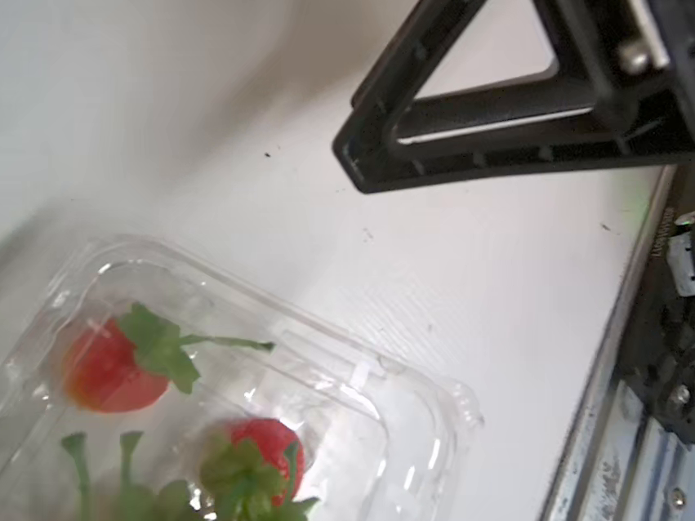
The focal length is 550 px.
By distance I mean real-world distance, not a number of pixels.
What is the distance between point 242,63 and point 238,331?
3.54 inches

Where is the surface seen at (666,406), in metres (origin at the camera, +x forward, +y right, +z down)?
(0.274, 0.167, 0.071)

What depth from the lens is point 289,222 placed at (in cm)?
19.7

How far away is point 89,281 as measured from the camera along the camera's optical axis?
162mm

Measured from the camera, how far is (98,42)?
0.17 m

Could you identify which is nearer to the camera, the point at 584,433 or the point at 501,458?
the point at 501,458

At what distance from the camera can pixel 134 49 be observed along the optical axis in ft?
0.59

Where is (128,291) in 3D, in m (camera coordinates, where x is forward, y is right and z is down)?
(0.167, -0.064, 0.008)

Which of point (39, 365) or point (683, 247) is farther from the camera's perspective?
point (683, 247)

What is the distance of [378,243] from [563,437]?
12.6 cm

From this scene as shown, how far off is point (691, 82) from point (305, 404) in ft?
0.47

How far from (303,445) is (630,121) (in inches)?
5.26

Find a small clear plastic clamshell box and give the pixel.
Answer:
(439, 433)

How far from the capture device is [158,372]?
0.547ft

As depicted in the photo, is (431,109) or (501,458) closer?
(431,109)

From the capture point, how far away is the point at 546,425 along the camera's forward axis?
9.66 inches

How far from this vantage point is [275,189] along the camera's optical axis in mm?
197

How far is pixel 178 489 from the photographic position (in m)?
0.16
